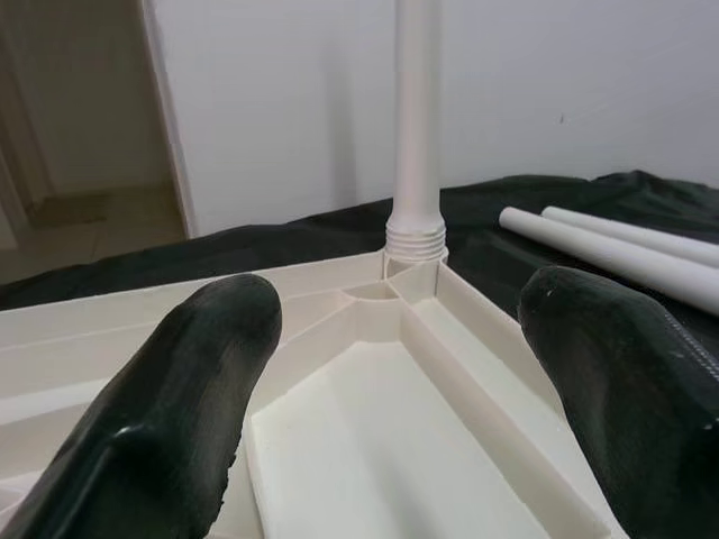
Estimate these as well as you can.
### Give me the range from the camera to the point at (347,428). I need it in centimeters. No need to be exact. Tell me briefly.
Roughly 22 centimetres from the viewpoint.

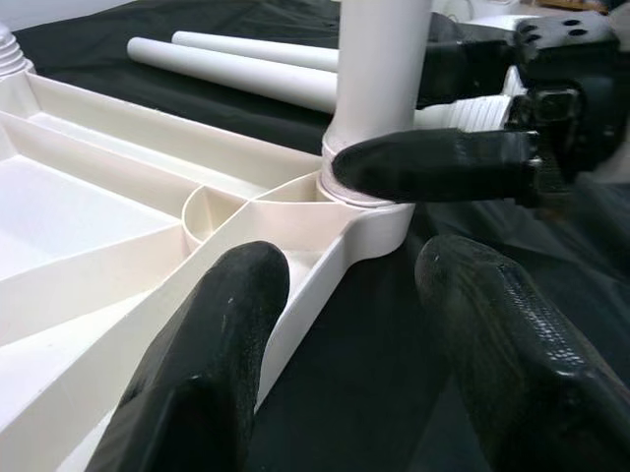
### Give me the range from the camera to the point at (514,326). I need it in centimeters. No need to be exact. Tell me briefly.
Roughly 6 centimetres from the viewpoint.

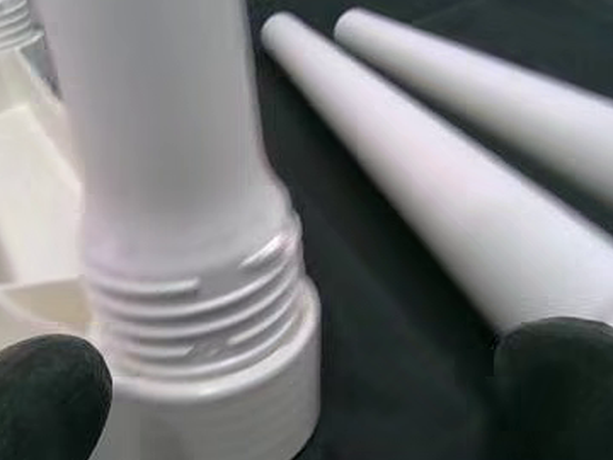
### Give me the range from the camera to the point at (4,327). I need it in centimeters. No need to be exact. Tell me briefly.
Roughly 17 centimetres from the viewpoint.

